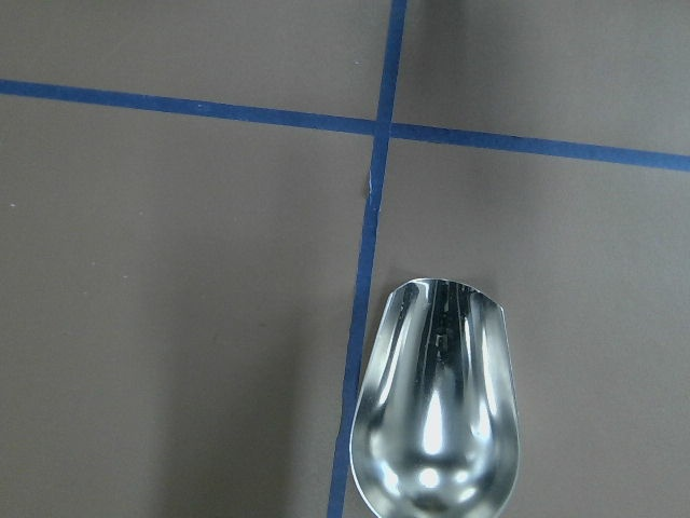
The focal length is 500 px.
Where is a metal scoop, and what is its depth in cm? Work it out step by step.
Position in the image: (435, 445)
Edges: (359, 398), (513, 398)
Size in the image = 513 - 359 = 154 px
Actual size ≈ 9.6 cm
Depth = focal length × actual size / size in the image = 500 × 9.6 / 154 = 31.2 cm
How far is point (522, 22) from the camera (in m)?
0.33
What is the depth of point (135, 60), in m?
0.33
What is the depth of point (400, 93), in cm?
32.7
